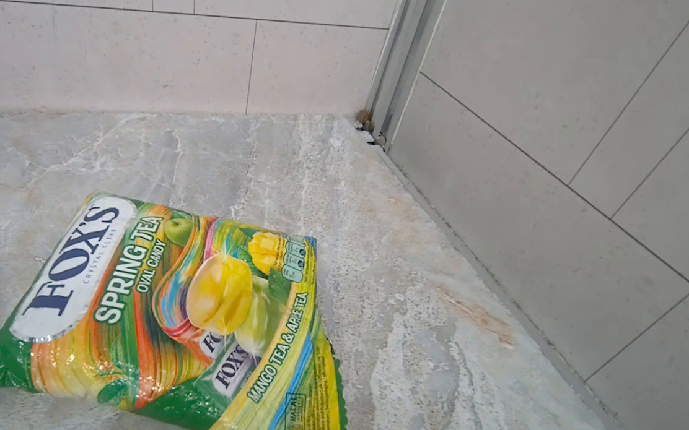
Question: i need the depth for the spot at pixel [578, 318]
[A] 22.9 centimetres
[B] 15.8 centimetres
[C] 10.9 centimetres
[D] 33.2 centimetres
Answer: D

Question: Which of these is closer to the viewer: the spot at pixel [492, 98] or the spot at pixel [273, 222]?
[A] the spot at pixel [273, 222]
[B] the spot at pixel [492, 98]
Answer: A

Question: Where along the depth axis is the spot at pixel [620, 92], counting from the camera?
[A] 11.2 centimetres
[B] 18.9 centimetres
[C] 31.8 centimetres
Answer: C

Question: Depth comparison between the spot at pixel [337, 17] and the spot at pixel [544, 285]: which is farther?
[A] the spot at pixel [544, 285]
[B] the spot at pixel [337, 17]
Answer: B

